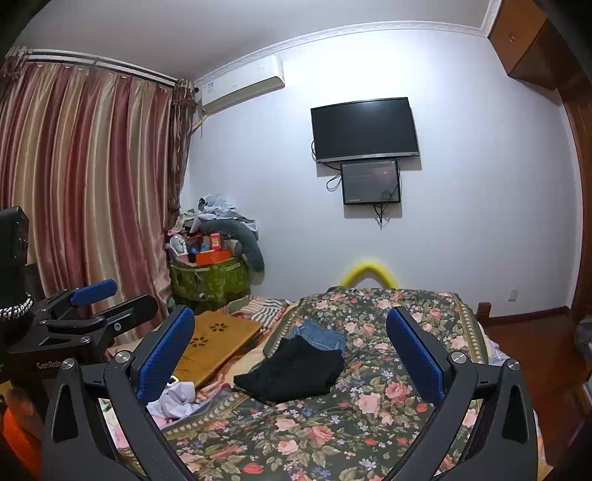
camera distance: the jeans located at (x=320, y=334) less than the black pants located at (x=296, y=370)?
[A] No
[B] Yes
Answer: A
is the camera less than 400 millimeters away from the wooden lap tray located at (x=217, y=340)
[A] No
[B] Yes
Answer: A
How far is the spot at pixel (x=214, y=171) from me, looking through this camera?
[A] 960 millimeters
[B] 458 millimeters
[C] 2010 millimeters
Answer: C
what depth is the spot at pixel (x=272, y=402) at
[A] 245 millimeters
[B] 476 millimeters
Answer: B
